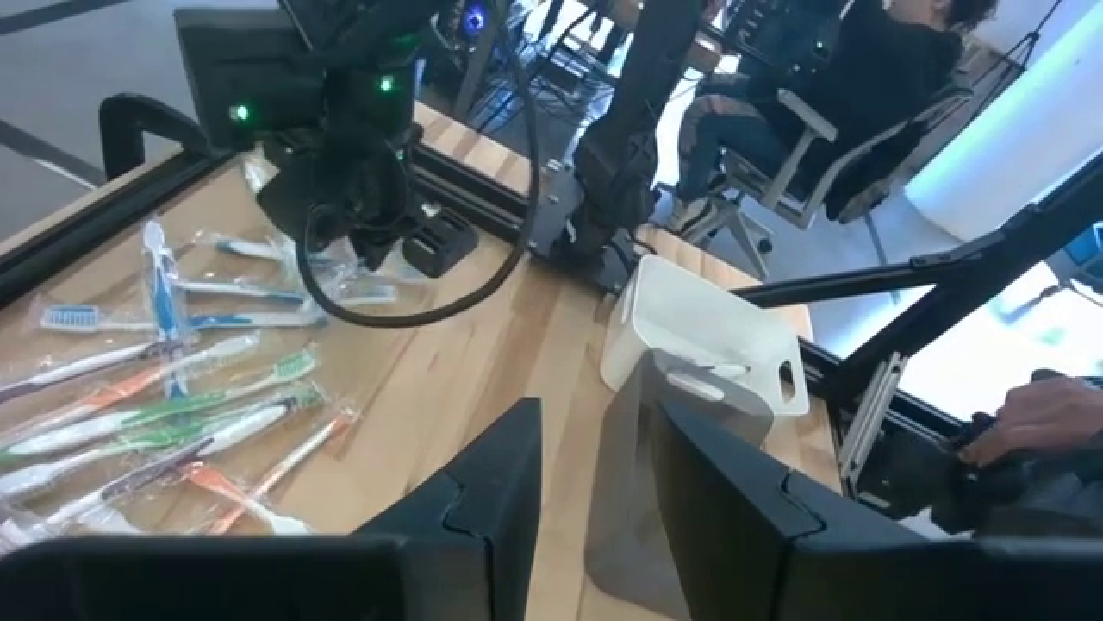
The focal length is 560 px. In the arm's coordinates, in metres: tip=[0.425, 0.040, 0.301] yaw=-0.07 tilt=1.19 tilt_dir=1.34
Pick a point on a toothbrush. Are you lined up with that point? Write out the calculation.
Toothbrush: pixel (224, 485)
Going straight down, the gripper lands: below the picture
Offset right in the picture ≈ -0.119 m
Offset up in the picture ≈ 0.115 m
Picture right, in the arm's axes = (cos(yaw), sin(yaw)) = (cos(-0.07), sin(-0.07)) = (0.998, -0.070)
Picture up, in the arm's axes = (-sin(yaw), cos(yaw)) = (0.070, 0.998)
Move = offset right · picture right + offset up · picture up = -0.119 · (0.998, -0.070) + 0.115 · (0.070, 0.998) = (-0.111, 0.123) m
Target = tip + move = (0.425, 0.040) + (-0.111, 0.123) = (0.314, 0.163) m
Distance to move = √((-0.111)² + 0.123²) = 0.166 m
Lined up (within 0.02 m)? 0.166 ≥ 0.02, so no
